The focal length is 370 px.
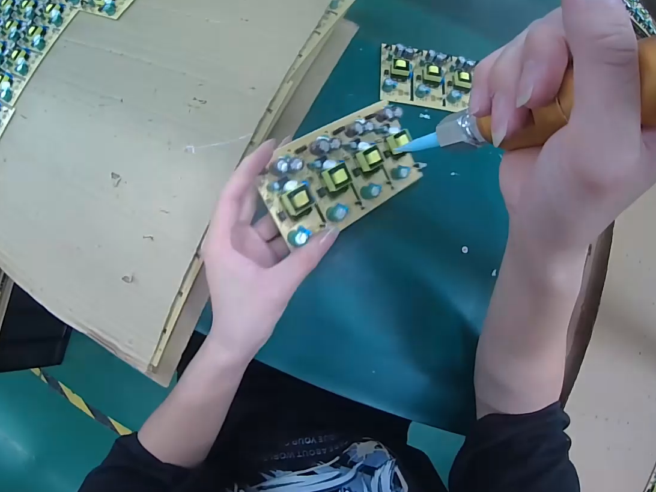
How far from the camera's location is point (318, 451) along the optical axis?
392mm

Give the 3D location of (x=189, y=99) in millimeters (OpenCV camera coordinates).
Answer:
(-119, -125, 285)

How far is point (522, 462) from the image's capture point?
20.8 cm

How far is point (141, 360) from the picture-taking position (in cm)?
25.6

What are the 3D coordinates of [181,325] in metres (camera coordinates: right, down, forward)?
(-0.129, 0.071, 0.306)

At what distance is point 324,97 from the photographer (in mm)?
345

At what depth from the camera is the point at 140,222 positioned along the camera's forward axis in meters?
0.27

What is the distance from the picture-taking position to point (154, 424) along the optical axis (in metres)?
0.28

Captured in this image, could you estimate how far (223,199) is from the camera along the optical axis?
232 millimetres

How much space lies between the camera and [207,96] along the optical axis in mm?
287

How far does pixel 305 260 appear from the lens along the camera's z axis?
0.804ft

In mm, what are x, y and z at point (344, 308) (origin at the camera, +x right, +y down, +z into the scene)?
(14, 54, 317)
